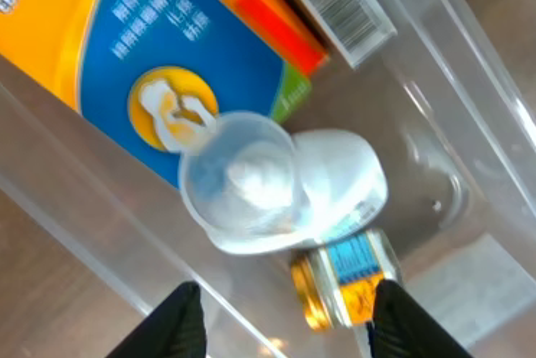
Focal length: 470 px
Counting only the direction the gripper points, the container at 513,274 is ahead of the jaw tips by 9.7 cm.
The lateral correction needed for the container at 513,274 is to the right.
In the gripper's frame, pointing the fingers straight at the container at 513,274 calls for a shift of 10.4 cm right and 7.9 cm down.
